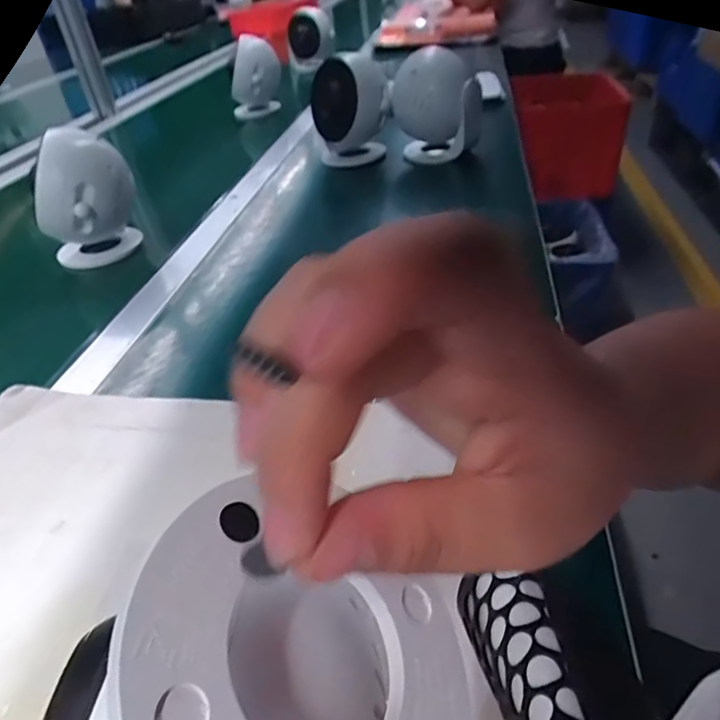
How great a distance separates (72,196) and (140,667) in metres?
0.528

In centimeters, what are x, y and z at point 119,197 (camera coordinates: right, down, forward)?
(-25.6, -17.3, 57.3)

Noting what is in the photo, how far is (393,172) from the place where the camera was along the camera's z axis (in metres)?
0.755

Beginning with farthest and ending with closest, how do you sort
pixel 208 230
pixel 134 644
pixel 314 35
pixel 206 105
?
pixel 314 35 → pixel 206 105 → pixel 208 230 → pixel 134 644

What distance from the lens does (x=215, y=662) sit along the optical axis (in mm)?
113

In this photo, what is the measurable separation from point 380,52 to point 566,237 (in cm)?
79.0

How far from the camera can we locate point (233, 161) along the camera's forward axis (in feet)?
3.832

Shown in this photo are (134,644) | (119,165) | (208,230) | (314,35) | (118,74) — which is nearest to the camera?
(134,644)

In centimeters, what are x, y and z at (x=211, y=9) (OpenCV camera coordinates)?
(-65.5, -154.3, 237.0)

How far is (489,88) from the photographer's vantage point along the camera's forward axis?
95.3 centimetres

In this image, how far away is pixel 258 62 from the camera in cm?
97.2

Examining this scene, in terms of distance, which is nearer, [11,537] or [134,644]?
[134,644]

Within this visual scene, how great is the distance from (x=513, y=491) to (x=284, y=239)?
0.493 m

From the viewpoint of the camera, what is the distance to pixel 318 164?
74.1 cm

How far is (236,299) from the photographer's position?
1.602 feet

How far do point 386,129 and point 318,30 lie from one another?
2.262 feet

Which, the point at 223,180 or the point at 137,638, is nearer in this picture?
the point at 137,638

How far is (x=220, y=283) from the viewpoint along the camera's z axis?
0.530 m

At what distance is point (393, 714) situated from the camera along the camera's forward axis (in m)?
0.129

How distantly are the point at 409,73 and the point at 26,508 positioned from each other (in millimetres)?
626

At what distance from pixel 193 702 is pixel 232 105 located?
1.153 metres

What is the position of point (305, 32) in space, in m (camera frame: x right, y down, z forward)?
(-0.125, -0.755, 1.239)
